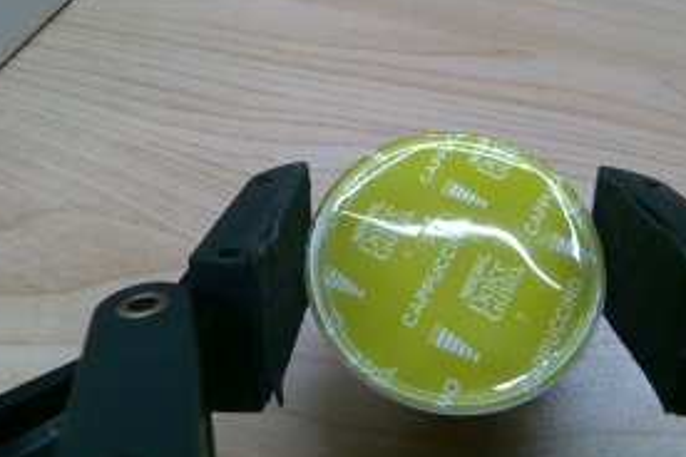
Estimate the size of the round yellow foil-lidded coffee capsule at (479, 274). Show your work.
Physical size ~ 4.9 cm
Edge pixels: (309, 274), (602, 274)
Apparent size = 602 - 309 = 293 px
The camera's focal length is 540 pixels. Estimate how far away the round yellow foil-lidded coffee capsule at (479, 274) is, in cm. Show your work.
Depth = focal length * physical size / apparent size = 540 * 4.9 / 293 = 9.0 cm
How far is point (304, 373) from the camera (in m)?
0.120
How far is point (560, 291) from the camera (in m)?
0.088
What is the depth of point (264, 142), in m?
0.155
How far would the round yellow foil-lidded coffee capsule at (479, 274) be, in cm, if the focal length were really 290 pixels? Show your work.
Depth = focal length * physical size / apparent size = 290 * 4.9 / 293 = 4.8 cm
